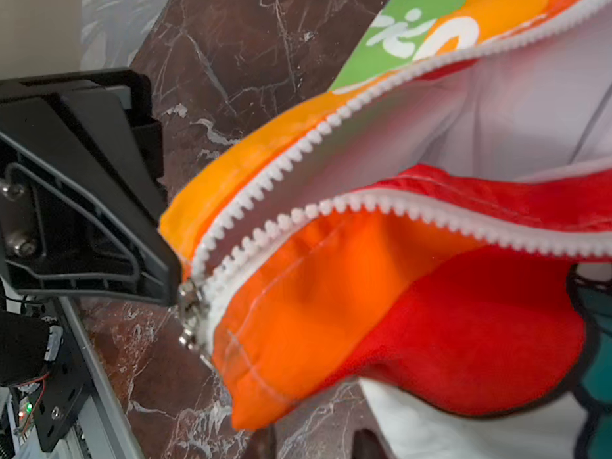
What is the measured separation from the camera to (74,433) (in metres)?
0.411

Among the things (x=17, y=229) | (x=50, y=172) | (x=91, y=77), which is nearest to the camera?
(x=50, y=172)

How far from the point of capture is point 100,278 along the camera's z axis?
0.146 metres

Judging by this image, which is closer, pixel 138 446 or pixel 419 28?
pixel 419 28

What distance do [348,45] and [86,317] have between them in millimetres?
366

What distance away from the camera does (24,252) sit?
0.517 feet

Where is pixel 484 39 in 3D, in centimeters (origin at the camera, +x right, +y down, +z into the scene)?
(6.5, -6.5, 15.7)

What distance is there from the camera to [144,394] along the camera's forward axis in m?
0.370

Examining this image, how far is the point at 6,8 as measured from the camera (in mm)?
138

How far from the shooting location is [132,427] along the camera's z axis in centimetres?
36.5

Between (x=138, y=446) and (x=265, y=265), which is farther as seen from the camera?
(x=138, y=446)

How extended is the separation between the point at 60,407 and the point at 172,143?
0.864ft

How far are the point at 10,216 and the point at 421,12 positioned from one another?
0.186 metres

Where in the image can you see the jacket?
(444, 330)

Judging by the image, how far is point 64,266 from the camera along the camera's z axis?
0.157m

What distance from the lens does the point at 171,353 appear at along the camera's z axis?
0.366 metres

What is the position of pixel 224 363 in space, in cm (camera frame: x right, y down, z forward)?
(-2.1, 3.1, 11.5)

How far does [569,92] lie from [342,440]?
195mm
